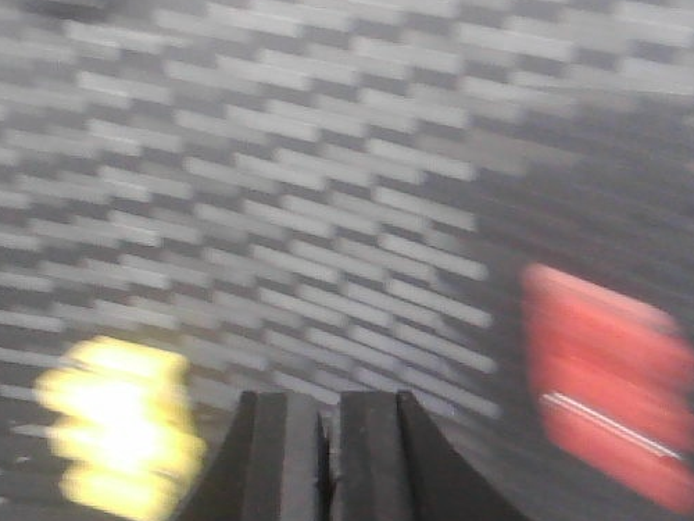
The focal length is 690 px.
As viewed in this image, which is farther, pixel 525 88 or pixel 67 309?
pixel 67 309

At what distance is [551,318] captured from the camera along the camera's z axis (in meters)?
0.24

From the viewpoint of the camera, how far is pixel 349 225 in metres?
0.24

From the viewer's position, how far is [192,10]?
225 mm

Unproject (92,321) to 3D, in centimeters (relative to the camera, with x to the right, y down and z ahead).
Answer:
(-10.1, 2.4, 27.3)

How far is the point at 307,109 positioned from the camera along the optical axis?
232mm

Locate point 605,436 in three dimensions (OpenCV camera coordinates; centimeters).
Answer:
(8.8, 6.0, 24.0)

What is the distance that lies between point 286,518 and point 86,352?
0.658 feet

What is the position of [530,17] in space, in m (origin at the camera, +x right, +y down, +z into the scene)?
(0.056, -0.074, 0.212)

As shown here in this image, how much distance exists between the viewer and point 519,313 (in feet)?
0.78

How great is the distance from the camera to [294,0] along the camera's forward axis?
0.726 feet

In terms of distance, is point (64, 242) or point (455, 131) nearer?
point (455, 131)

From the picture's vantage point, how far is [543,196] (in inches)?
8.94

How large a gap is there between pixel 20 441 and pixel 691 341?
0.25 m

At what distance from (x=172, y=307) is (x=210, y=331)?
17 mm

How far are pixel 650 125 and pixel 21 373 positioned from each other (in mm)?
239

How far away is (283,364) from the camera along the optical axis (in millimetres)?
262

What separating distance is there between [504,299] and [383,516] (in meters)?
0.16

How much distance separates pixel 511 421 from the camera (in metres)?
0.25

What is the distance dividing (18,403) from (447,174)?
0.18 m

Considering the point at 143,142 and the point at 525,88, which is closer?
the point at 525,88
